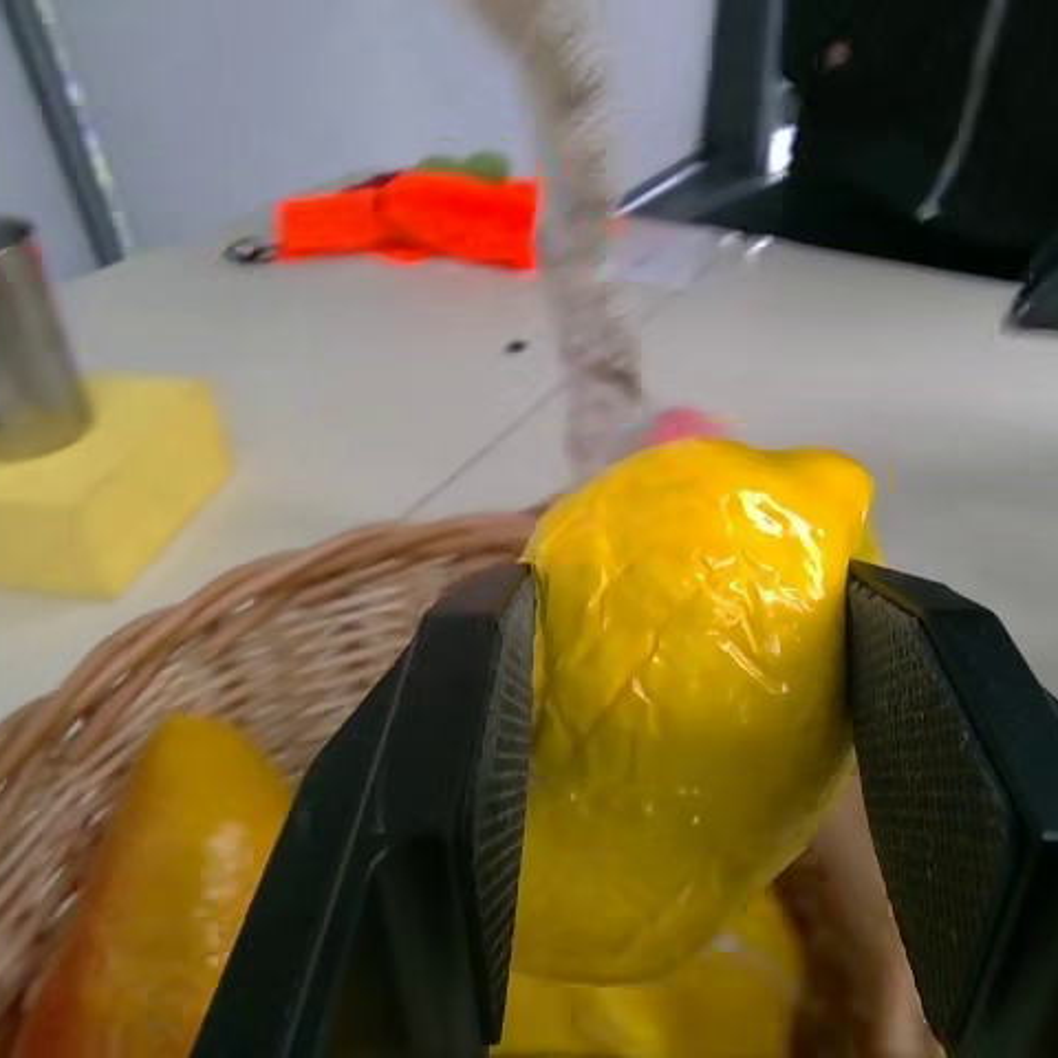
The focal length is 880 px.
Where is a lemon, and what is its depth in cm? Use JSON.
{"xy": [684, 697], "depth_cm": 9.3}
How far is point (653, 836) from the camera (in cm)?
9.6
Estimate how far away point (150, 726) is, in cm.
20.9
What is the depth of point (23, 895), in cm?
18.2
